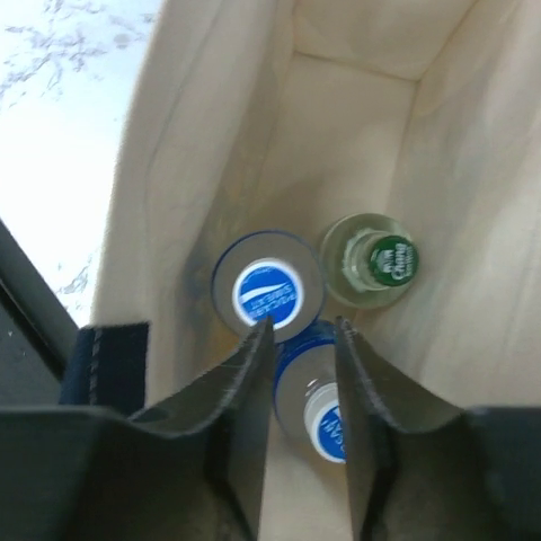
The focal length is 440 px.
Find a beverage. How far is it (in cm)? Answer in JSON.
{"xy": [370, 256], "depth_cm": 23.1}
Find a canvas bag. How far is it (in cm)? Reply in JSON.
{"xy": [458, 118], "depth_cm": 28.5}
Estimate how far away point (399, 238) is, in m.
0.23
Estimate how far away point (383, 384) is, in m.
0.09
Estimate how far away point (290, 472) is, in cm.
23.4
